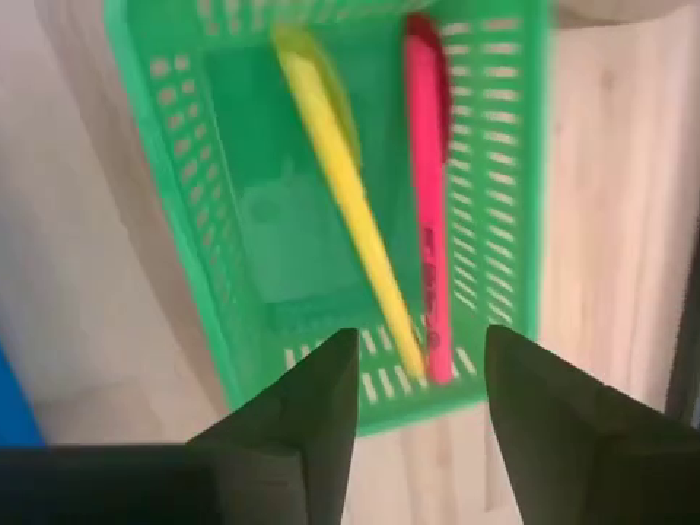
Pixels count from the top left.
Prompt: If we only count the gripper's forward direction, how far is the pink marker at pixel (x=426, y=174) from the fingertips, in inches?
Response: approx. 3.1 in

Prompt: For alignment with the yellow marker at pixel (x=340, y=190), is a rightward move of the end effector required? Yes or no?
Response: no

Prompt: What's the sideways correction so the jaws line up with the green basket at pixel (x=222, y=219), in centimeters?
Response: 6.5 cm to the left

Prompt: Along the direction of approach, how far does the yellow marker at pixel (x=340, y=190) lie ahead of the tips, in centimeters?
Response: approx. 7.5 cm

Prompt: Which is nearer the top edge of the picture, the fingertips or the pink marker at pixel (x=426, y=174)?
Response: the pink marker at pixel (x=426, y=174)

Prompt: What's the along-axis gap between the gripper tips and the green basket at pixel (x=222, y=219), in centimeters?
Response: approx. 6.3 cm

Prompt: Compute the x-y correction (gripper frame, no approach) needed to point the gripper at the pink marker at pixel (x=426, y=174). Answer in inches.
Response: 0.3 in to the right / 1.0 in up

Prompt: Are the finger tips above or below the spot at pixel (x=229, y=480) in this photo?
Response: above

